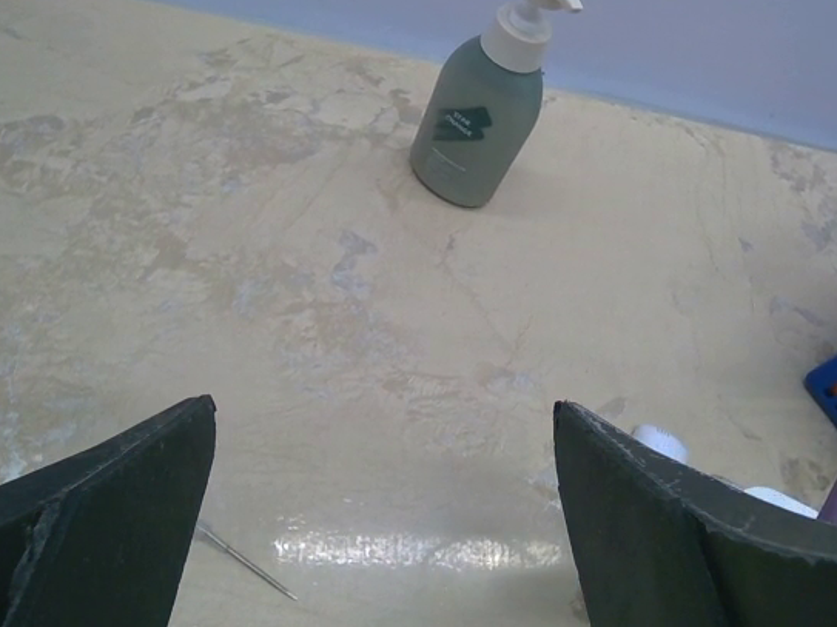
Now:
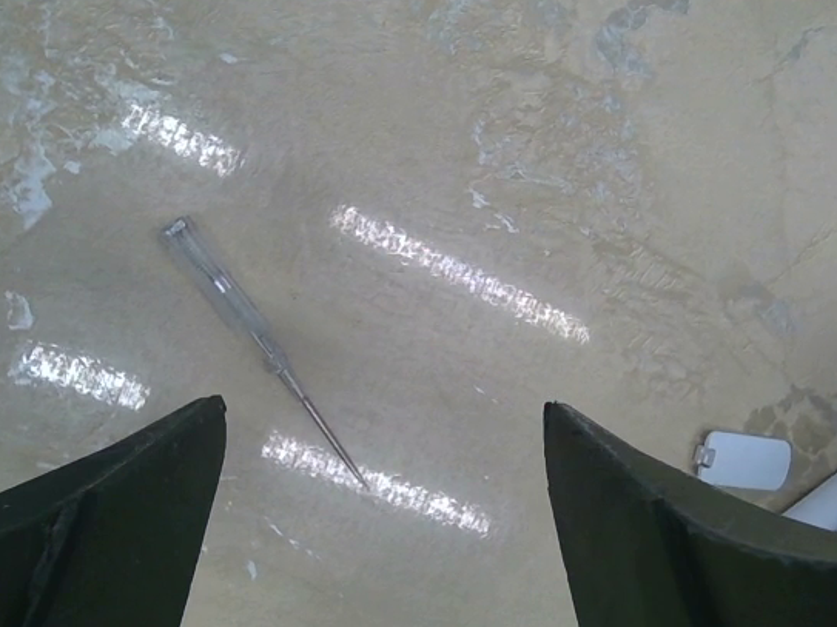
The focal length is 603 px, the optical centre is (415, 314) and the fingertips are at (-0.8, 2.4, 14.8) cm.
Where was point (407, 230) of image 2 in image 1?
[260, 419]
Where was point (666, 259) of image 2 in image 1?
[433, 376]
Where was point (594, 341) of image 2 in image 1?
[411, 441]
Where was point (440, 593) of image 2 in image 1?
out of view
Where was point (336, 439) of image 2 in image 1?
[261, 570]
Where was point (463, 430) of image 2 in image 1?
[350, 533]
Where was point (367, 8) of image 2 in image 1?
[194, 313]
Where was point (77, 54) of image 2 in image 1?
[30, 395]
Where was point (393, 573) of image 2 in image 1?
out of view
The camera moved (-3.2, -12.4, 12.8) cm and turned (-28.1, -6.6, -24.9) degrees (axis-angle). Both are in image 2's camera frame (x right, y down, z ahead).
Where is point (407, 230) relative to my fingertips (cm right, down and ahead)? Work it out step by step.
In image 1: (260, 419)
Lens distortion: small
With the camera's turn undone = (260, 419) rotated by (28.1, 6.6, 24.9) degrees = (360, 61)
Disparity in y = 61 - 230 = -169 px
Pixels from centre = 61 - 314 = -253 px
Depth = (focal length × move down - pixels from centre × move ahead) / disparity = (603 × (-12.4) - (-253) × 12.8) / (-169) = (-7477.2 - (-3238.4)) / (-169) = -4238.8 / (-169) = 25.1 cm
Right of the camera = (x - centre x) × depth / focal length = (407 - 415) × 25.1 / 603 = -0.3 cm
Down from the camera = (y - centre y) × depth / focal length = (230 - 314) × 25.1 / 603 = -3.5 cm
From the fingertips = (right, down, depth) - fingertips = (-0.3, -3.5, 25.1) - (-0.8, 2.4, 14.8) = (0.5, -5.9, 10.3) cm
Is that point where the fingertips would close? no
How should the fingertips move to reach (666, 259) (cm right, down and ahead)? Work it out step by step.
In image 1: (433, 376)
Lens distortion: small
With the camera's turn undone = (433, 376) rotated by (28.1, 6.6, 24.9) degrees = (544, 95)
Disparity in y = 95 - 259 = -164 px
Pixels from centre = 95 - 314 = -219 px
Depth = (focal length × move down - pixels from centre × move ahead) / disparity = (603 × (-12.4) - (-219) × 12.8) / (-164) = (-7477.2 - (-2803.2)) / (-164) = -4674 / (-164) = 28.5 cm
Right of the camera = (x - centre x) × depth / focal length = (666 - 415) × 28.5 / 603 = 11.9 cm
Down from the camera = (y - centre y) × depth / focal length = (259 - 314) × 28.5 / 603 = -2.6 cm
From the fingertips = (right, down, depth) - fingertips = (11.9, -2.6, 28.5) - (-0.8, 2.4, 14.8) = (12.7, -5.0, 13.7) cm
Is that point where the fingertips would close? no
